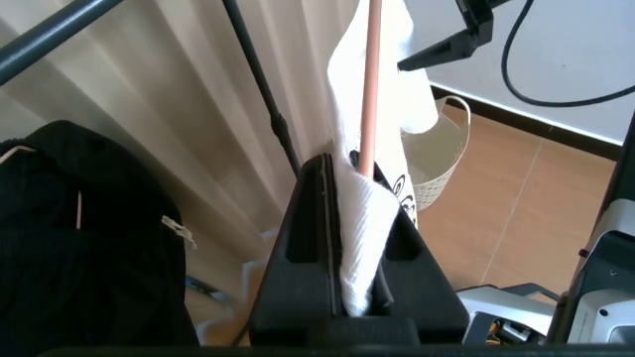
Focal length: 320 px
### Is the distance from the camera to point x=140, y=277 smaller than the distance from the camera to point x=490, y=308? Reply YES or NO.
YES

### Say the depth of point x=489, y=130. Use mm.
approx. 1532 mm

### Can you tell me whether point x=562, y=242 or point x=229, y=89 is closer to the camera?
point x=229, y=89

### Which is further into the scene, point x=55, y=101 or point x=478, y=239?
point x=478, y=239

